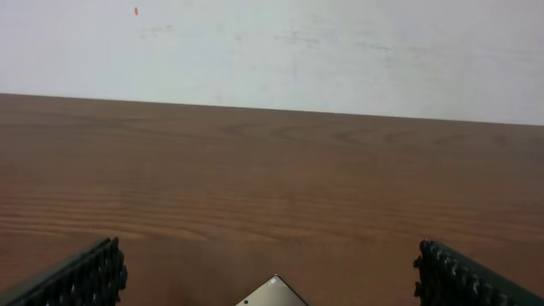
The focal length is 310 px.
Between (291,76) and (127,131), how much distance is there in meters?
0.316

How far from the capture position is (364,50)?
58.2 cm

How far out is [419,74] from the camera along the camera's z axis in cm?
61.2

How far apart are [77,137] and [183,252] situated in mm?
299

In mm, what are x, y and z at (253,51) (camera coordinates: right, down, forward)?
(-35, -192, 575)

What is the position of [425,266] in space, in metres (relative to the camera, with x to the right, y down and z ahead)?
(0.047, 0.035, 0.093)

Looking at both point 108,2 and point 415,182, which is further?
point 108,2

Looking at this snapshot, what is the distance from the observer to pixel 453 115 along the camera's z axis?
26.25 inches

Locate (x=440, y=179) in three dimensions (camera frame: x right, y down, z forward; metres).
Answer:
(0.255, 0.040, 0.454)

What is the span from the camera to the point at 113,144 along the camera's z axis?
1.514ft

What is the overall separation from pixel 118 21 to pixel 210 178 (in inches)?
13.99

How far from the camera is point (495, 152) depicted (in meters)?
0.546

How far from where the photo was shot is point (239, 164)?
17.49 inches

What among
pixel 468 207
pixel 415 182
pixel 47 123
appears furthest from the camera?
pixel 47 123

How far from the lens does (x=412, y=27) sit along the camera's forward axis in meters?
0.564

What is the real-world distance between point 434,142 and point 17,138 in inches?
27.20

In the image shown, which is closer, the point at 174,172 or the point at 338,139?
the point at 174,172

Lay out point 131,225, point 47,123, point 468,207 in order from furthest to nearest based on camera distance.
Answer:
1. point 47,123
2. point 468,207
3. point 131,225

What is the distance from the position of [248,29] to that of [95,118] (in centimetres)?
31.2

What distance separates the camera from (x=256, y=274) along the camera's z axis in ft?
0.948

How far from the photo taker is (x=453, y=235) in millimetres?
353

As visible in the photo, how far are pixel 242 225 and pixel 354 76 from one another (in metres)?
0.408

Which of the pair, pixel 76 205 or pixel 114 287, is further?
pixel 76 205
